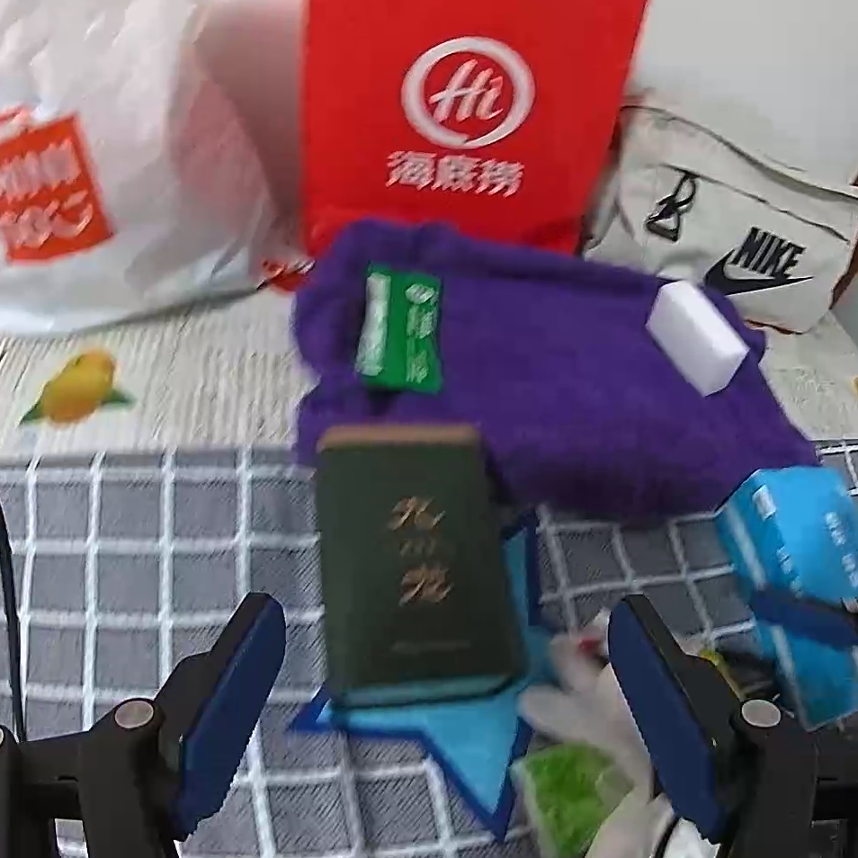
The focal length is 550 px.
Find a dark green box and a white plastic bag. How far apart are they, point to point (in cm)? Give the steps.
Dark green box: pixel (412, 555), depth ~ 22.3 cm
White plastic bag: pixel (79, 105), depth ~ 19.5 cm
Offset in the image plane ~ 28.5 cm
Depth offset = 22.3 - 19.5 = 2.8 cm
Distance = sqrt(offset in the image plane**2 + depth offset**2) = sqrt(28.5**2 + 2.8**2) = 28.6 cm
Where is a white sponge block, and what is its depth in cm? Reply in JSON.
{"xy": [695, 339], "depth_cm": 38.8}
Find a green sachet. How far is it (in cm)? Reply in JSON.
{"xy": [405, 326], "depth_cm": 37.7}
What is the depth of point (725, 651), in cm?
28.2
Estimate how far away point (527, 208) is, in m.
0.397
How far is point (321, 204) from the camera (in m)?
0.385
